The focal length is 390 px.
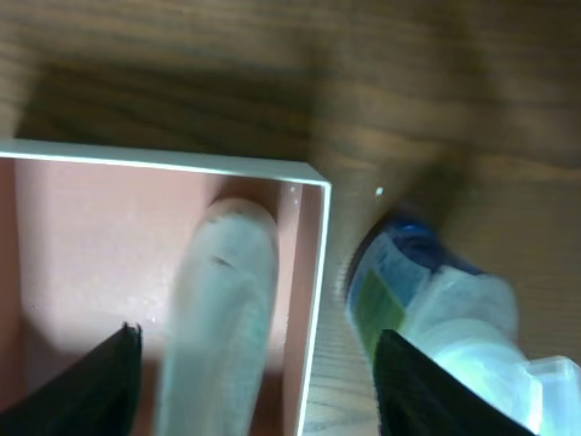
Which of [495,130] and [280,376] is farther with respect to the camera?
[280,376]

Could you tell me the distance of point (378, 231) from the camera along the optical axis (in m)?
0.264

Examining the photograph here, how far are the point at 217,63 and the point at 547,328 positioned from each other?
11.26 inches

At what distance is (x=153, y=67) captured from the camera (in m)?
0.232

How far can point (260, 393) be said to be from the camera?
0.283 metres

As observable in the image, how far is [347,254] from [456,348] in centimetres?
11.8

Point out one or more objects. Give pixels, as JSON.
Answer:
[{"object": "white bottle", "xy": [228, 302]}]

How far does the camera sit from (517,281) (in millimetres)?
279

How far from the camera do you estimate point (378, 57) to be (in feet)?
0.790

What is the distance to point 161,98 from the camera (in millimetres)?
236

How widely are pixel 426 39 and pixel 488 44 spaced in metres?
0.037

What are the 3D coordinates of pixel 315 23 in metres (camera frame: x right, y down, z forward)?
(0.014, -0.115, 0.234)

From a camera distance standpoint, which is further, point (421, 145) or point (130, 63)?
point (421, 145)

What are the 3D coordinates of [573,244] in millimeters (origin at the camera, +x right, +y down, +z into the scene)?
(186, 17, 275)

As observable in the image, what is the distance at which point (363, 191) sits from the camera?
0.258 metres

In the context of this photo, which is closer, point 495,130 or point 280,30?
point 280,30

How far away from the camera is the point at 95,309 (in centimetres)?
26.2

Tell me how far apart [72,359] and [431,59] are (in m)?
0.313
